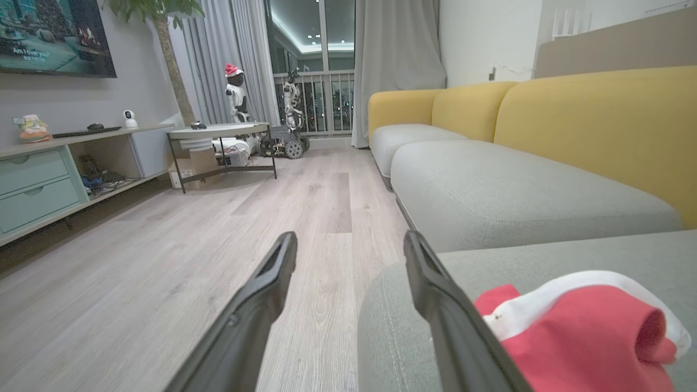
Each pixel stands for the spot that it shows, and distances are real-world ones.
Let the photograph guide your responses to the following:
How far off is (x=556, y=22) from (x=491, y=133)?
0.76m

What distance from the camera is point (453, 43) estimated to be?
9.360 ft

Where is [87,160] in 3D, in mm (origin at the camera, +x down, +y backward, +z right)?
(-256, -1826, -1780)

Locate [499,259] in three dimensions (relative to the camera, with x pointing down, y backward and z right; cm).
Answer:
(9.8, -42.8, 24.1)

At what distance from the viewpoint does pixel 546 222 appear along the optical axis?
60.2 cm

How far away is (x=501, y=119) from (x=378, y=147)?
936mm

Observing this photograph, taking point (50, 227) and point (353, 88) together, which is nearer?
point (50, 227)

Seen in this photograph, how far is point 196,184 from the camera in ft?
7.32

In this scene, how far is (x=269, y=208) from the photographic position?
66.68 inches

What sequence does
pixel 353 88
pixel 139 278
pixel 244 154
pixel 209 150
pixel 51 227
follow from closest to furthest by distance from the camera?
1. pixel 139 278
2. pixel 51 227
3. pixel 209 150
4. pixel 244 154
5. pixel 353 88

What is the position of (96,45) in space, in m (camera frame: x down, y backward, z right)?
(-1.047, -1.797, -1.722)

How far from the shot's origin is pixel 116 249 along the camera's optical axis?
1319 millimetres

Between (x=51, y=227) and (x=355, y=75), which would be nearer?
(x=51, y=227)

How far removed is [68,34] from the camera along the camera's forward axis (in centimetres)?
160.1

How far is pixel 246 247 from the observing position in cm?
125.6

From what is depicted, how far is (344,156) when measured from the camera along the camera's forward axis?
304.5 centimetres

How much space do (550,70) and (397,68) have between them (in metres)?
2.01

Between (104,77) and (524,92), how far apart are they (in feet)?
8.79

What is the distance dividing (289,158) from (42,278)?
230.6cm

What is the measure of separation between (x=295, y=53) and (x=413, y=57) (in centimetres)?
155.2

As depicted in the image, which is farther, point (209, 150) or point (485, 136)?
point (209, 150)

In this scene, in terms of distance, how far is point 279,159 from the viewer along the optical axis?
3.14m

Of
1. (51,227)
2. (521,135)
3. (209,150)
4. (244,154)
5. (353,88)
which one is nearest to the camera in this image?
(521,135)
